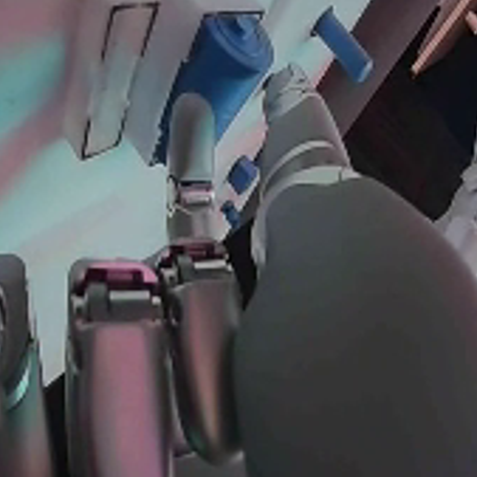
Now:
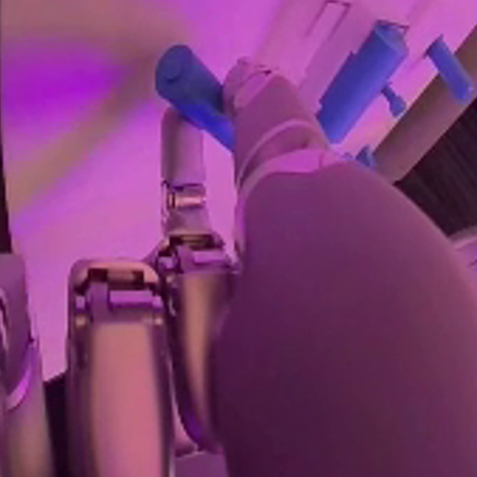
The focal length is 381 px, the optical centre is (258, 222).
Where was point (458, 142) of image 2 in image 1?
[389, 104]
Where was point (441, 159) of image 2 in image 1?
[373, 124]
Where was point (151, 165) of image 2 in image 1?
out of view
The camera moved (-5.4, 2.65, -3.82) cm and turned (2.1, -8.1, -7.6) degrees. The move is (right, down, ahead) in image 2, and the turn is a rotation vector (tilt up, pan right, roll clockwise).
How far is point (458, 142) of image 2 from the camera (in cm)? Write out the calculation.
Match in image 1: (389, 104)
Lens distortion: too large to triangulate
Estimated depth ≈ 200.7 cm
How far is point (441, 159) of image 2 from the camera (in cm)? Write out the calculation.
Match in image 1: (373, 124)
Lens distortion: too large to triangulate
Estimated depth ≈ 185.4 cm
